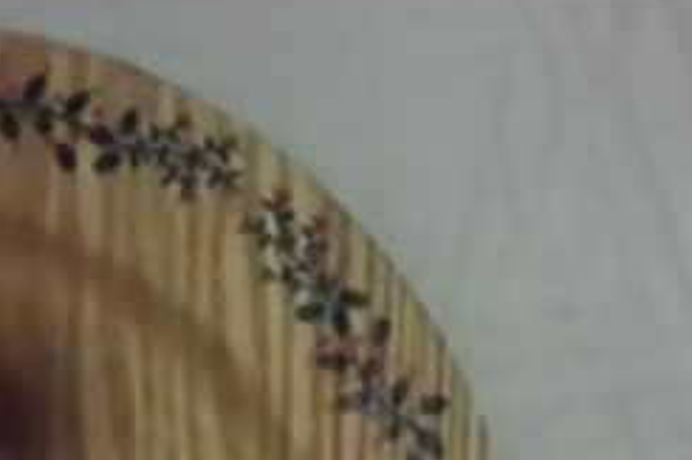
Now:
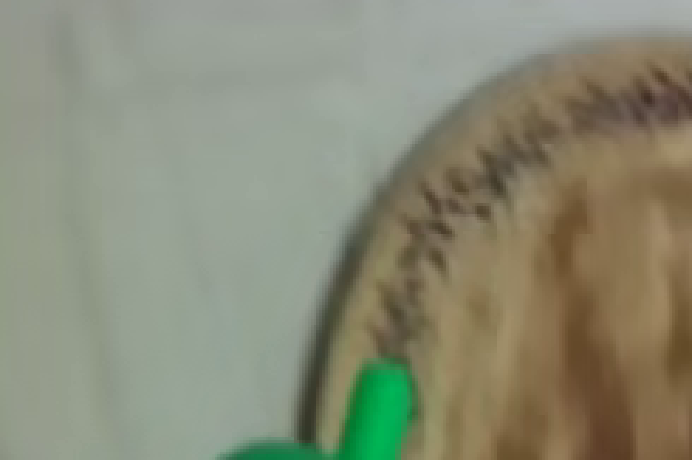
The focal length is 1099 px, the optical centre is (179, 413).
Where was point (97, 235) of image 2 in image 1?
out of view
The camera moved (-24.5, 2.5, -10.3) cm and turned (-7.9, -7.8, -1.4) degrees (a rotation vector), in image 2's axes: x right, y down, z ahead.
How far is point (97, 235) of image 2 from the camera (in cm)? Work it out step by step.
Same point in image 1: out of view, so can't triangulate
Depth ≈ 37.1 cm
